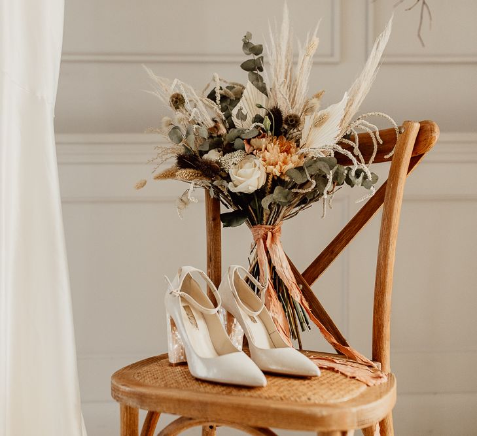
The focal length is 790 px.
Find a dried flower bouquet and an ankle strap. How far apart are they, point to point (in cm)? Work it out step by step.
Dried flower bouquet: at (269, 154), depth ≈ 125.7 cm
Ankle strap: at (187, 296), depth ≈ 126.5 cm
Offset in the image plane ≈ 26.3 cm
Depth offset = 126.5 - 125.7 = 0.8 cm
Total distance = √(offset in the image plane² + depth offset²) = √(26.3² + 0.8²) = 26.3 cm
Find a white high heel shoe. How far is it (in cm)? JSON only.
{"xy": [203, 335], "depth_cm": 128.8}
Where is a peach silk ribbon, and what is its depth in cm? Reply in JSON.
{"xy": [288, 279], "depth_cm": 131.3}
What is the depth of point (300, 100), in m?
1.286
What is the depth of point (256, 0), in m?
1.740
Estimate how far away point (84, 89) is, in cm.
173.8
